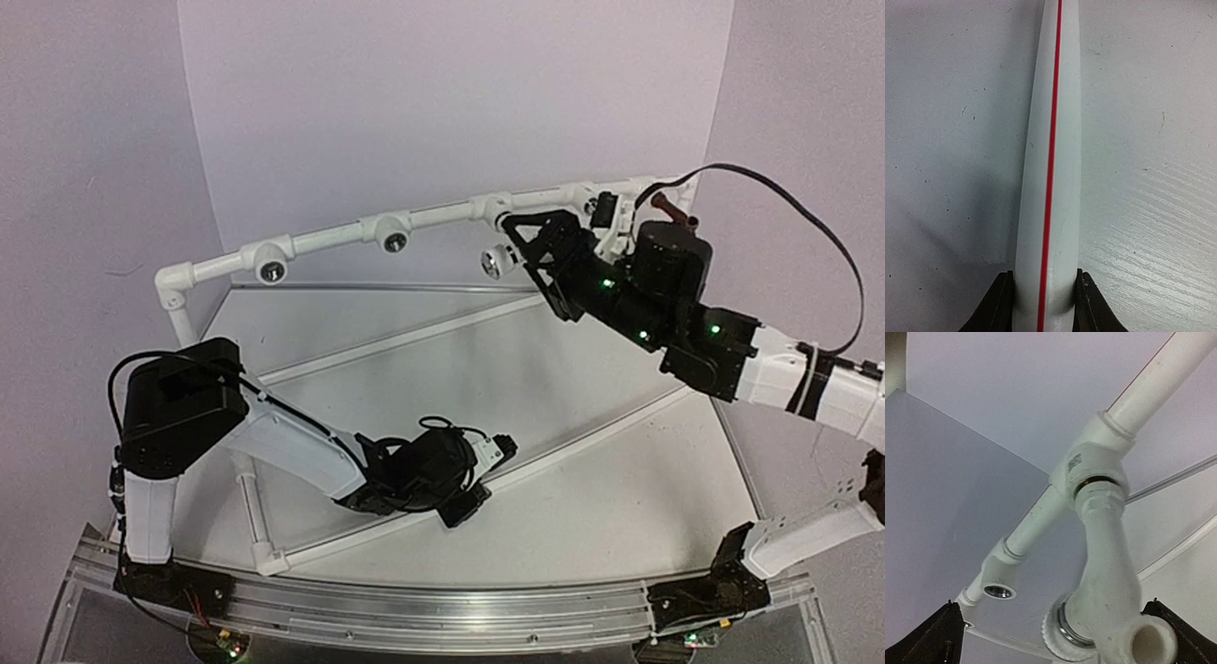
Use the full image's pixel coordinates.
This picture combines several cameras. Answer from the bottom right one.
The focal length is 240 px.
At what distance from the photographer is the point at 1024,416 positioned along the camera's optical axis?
0.715 metres

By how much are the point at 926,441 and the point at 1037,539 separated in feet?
2.413

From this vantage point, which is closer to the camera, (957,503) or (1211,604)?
(1211,604)

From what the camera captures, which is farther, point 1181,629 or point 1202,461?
point 1202,461

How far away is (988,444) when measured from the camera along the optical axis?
0.872 metres

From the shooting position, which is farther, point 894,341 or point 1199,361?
point 894,341

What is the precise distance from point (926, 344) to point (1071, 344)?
453 mm

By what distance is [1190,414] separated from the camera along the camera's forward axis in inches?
19.15

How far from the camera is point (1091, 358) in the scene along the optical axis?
475mm

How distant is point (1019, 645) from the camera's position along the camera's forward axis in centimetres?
43.7

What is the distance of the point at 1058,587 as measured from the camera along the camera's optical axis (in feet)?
2.651

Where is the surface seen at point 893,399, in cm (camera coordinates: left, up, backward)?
(61.6, 38.4, -73.4)

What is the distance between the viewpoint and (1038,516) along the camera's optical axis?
195mm

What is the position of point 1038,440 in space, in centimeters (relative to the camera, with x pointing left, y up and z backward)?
(4.3, 19.6, -79.2)

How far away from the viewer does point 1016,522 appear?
0.826m

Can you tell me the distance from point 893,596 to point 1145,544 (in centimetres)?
76.0

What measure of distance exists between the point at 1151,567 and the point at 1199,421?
1.264 feet
